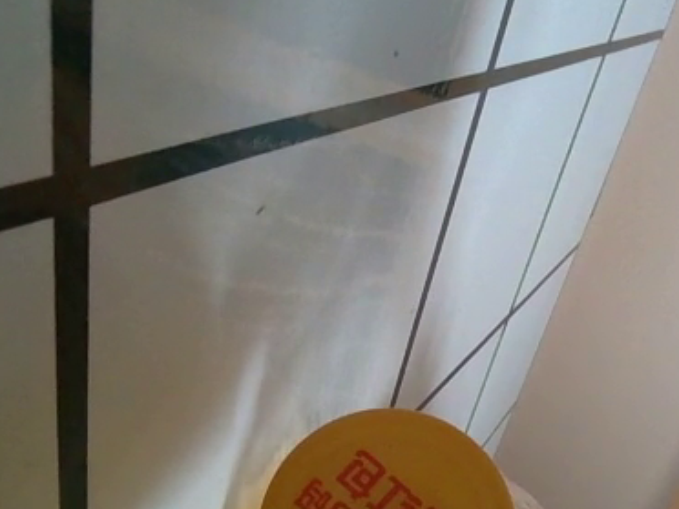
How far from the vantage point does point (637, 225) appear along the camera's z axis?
369mm

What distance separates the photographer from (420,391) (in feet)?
0.669

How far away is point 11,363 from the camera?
2.70 inches

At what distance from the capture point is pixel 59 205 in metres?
0.066

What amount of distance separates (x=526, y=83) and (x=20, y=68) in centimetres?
13.4

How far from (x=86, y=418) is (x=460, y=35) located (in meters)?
0.088

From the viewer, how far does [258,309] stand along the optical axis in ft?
0.343

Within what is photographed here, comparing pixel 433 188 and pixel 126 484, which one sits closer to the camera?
pixel 126 484

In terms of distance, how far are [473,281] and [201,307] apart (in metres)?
0.126

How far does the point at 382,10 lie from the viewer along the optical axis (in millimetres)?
102

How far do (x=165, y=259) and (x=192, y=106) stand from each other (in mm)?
17

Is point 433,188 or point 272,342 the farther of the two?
point 433,188

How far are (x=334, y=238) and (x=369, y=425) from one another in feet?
0.111

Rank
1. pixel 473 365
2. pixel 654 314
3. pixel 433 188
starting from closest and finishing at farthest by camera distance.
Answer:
pixel 433 188
pixel 473 365
pixel 654 314

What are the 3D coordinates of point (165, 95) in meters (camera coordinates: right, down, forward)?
(-0.017, -0.015, 0.073)

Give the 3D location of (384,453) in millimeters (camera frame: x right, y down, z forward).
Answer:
(6, 26, 91)

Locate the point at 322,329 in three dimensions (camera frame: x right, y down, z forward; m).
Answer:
(-0.003, 0.013, 0.126)

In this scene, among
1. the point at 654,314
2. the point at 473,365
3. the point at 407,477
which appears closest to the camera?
the point at 407,477

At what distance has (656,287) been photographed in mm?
375

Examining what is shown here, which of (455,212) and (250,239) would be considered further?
(455,212)

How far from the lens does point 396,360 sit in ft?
0.565

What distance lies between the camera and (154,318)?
0.084 metres
